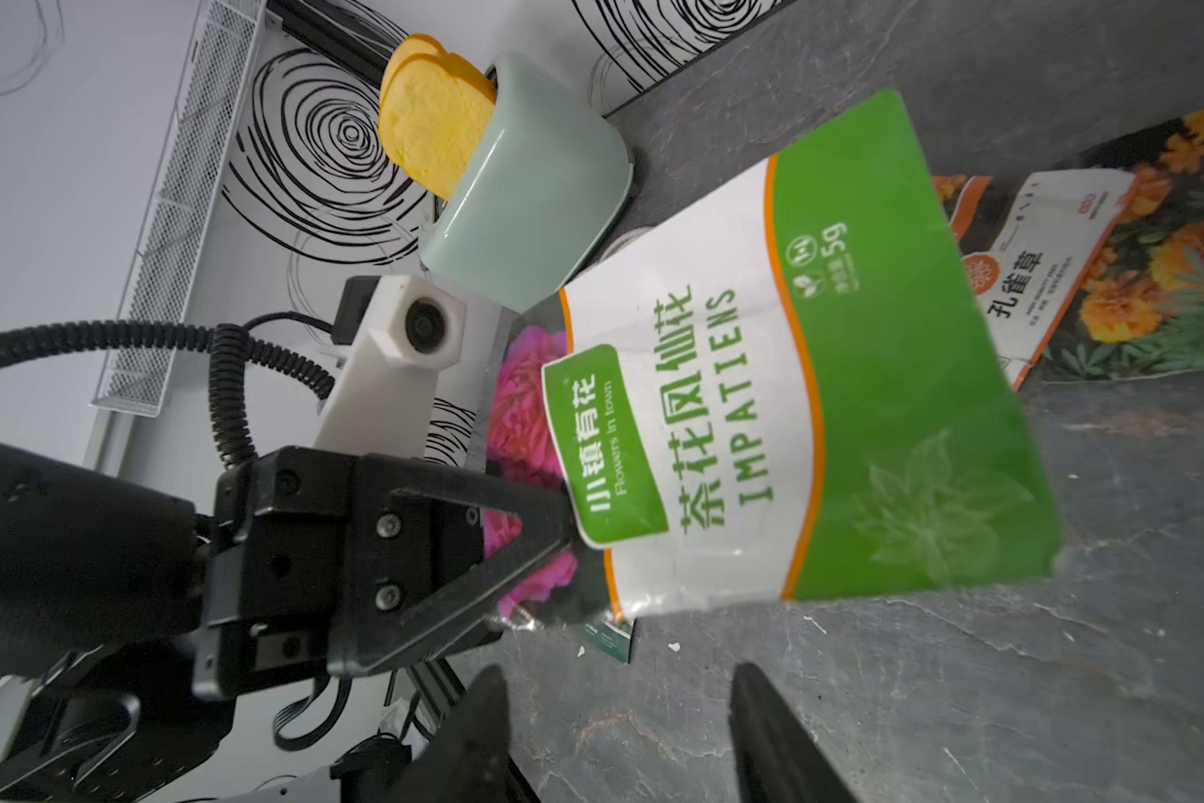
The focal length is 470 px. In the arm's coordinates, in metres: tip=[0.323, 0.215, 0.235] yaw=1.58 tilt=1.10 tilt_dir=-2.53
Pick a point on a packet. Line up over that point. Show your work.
Packet: at (791, 436)
Going straight down, the gripper lands at: (958, 645)
Error right in the picture ≈ 0.027 m (measured parallel to the ground, though from here the point appears left of the landing spot)
Error up in the picture ≈ 0.050 m
Picture right, in the arm's axes = (cos(yaw), sin(yaw)) = (cos(1.58), sin(1.58)) = (-0.009, 1.000)
Picture up, in the arm's axes = (-sin(yaw), cos(yaw)) = (-1.000, -0.009)
Move = error right × picture right + error up × picture up = 0.027 × (-0.009, 1.000) + 0.050 × (-1.000, -0.009) = (-0.050, 0.027) m
Goal = tip + move = (0.323, 0.215) + (-0.050, 0.027) = (0.273, 0.242) m
Length of the move = √((-0.050)² + 0.027²) = 0.057 m
Already lined up (within 0.02 m)? 0.057 ≥ 0.02, so no
